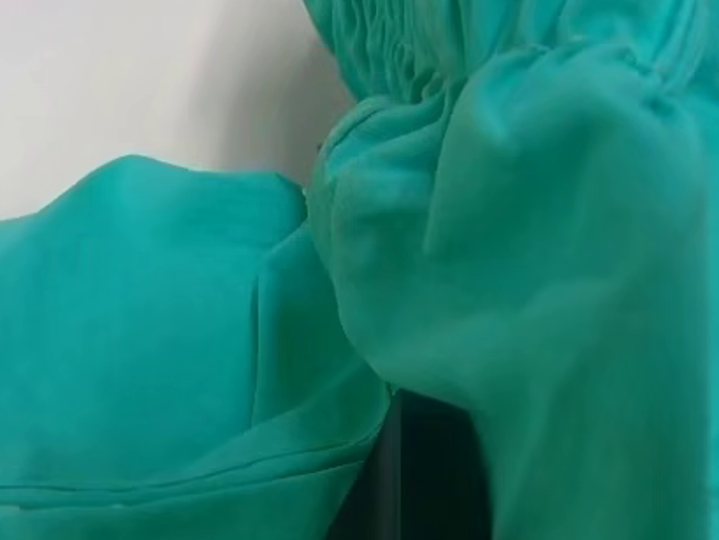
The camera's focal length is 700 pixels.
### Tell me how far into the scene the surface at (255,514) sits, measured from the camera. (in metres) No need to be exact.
0.10m.

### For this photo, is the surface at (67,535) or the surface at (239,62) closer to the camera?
The surface at (67,535).

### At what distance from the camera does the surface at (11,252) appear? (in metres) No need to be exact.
0.14m.

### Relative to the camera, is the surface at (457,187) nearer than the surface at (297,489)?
Yes.

